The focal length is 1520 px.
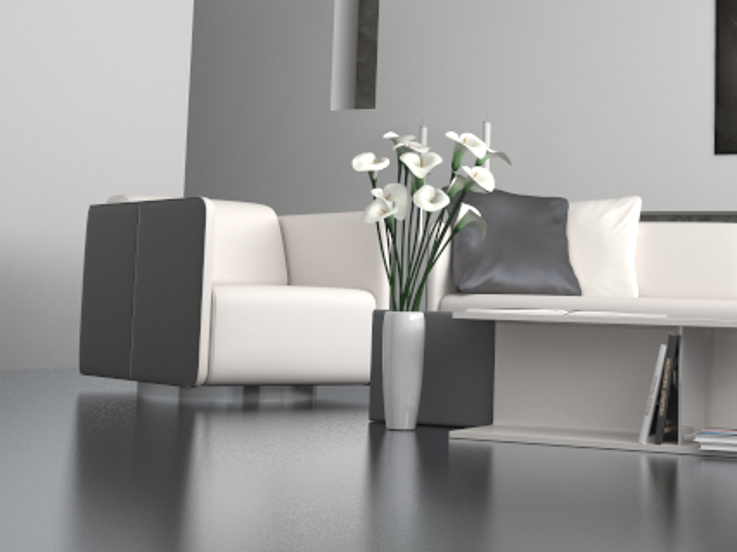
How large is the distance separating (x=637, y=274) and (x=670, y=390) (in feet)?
8.38

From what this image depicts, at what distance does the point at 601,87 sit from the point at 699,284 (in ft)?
8.10

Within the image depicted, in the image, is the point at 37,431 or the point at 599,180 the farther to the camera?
the point at 599,180

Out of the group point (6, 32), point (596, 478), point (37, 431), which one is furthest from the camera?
point (6, 32)

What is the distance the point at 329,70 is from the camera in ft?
30.0

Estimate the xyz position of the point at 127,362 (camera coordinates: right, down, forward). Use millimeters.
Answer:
(-821, 289, 5316)

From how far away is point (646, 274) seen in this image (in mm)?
6156

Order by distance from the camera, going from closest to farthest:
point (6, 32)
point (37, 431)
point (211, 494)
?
point (211, 494) < point (37, 431) < point (6, 32)

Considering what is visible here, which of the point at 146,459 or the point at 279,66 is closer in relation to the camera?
the point at 146,459

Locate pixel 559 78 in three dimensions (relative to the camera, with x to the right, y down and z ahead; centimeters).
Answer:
(107, -110, 839)

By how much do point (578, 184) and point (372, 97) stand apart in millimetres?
1620

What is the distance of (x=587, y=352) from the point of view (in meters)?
4.03

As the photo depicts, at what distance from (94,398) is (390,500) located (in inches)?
102

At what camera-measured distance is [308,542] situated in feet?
7.05

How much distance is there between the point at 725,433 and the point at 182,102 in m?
4.79

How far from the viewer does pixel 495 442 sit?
3817 millimetres

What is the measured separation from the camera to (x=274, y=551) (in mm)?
2067

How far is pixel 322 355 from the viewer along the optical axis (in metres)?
5.20

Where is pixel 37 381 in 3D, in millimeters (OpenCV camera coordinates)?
(-1264, 395, 5980)

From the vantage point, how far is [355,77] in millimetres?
9372

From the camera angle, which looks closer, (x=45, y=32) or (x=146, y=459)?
(x=146, y=459)

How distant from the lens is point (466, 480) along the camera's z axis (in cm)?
296

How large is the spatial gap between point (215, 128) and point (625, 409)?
5944 millimetres
